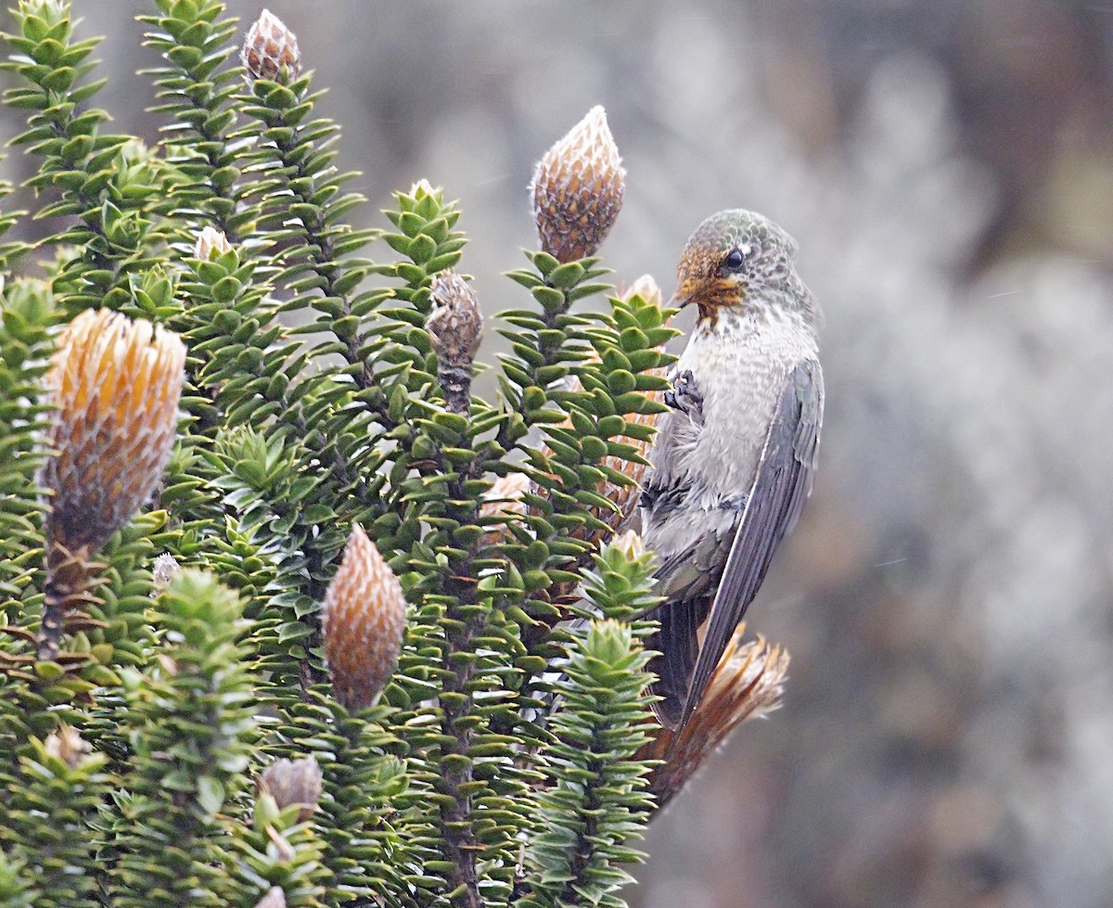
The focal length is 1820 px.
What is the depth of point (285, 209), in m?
0.387
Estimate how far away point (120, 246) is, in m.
0.390
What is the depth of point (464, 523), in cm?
37.7
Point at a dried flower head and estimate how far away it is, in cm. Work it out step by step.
Location: (109, 423)
Opposite edges: (80, 545), (129, 318)
Span in the image = sqrt((129 - 80)**2 + (545 - 318)**2) = 232 px
Physical span ~ 4.3 cm
Distance from the camera = focal length * physical span / span in the image = 1820 * 4.3 / 232 = 33.7 cm
